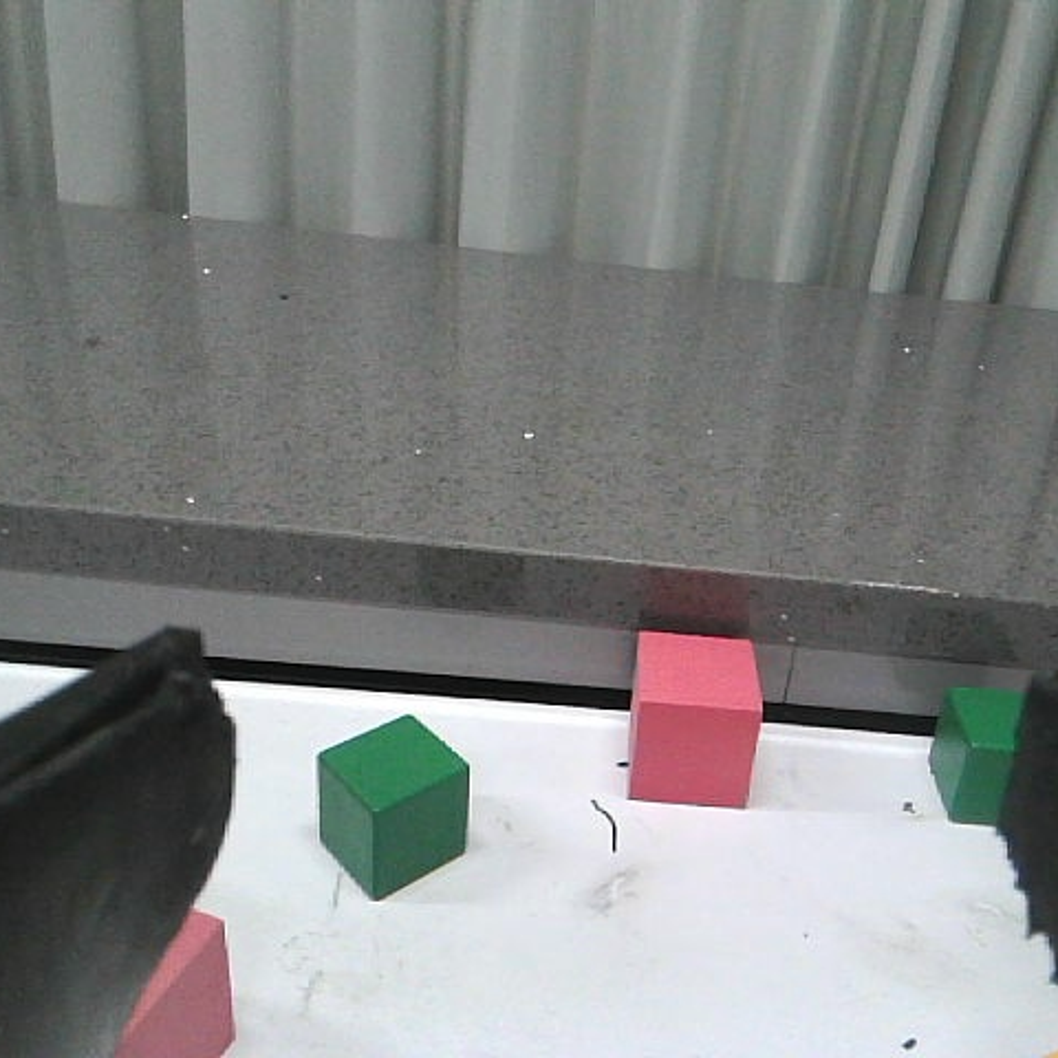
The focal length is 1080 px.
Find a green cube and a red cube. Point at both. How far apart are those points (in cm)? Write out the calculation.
Green cube: at (395, 781), depth: about 46.0 cm
Red cube: at (695, 715), depth: about 50.9 cm
Offset in the image plane: about 13.0 cm
Depth offset = 50.9 - 46.0 = 4.9 cm
Distance = sqrt(offset in the image plane^2 + depth offset^2) = sqrt(13.0^2 + 4.9^2) = 13.9 cm
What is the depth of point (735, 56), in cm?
108.4
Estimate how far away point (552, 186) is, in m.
1.128
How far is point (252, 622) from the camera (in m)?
0.581
